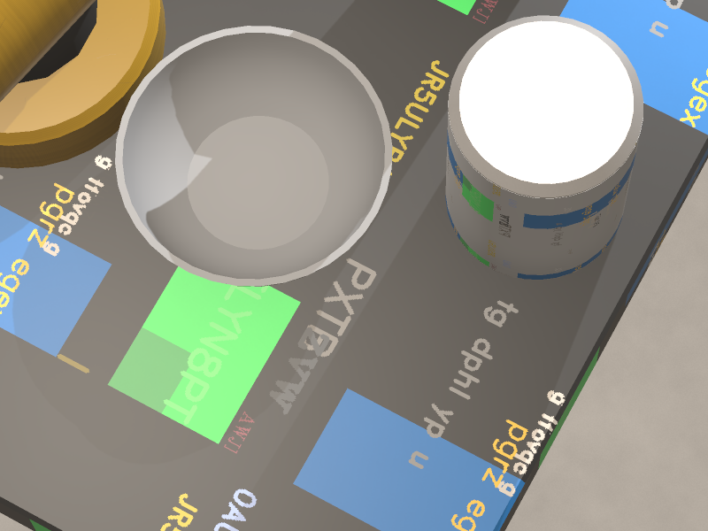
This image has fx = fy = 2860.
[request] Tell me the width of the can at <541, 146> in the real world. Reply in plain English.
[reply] The width of the can at <541, 146> is 7.3 cm.
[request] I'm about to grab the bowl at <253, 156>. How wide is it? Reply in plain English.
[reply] A gripper closing on the bowl at <253, 156> needs an opening of about 11.1 cm.
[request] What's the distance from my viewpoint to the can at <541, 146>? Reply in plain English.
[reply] By my estimate, the can at <541, 146> is 107.3 cm from the camera.
